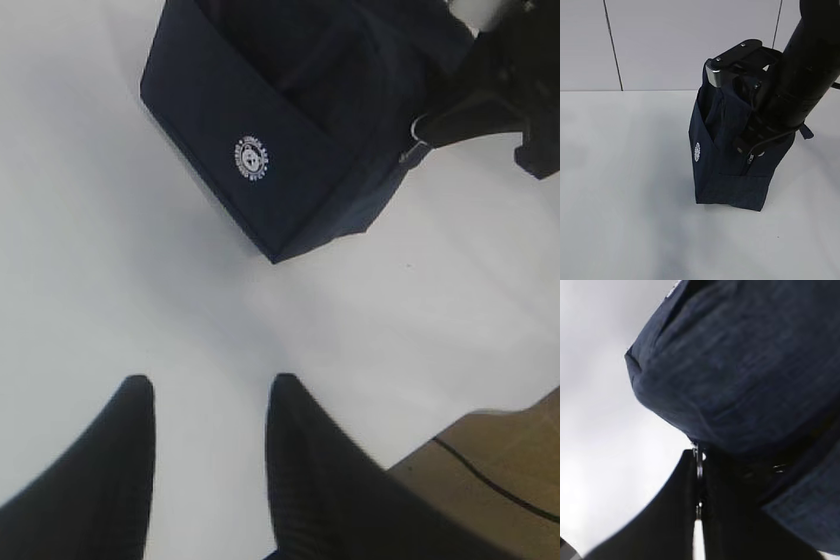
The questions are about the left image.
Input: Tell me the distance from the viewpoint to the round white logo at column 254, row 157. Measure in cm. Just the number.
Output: 44.3
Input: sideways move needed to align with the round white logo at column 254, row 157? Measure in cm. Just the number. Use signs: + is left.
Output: -3.7
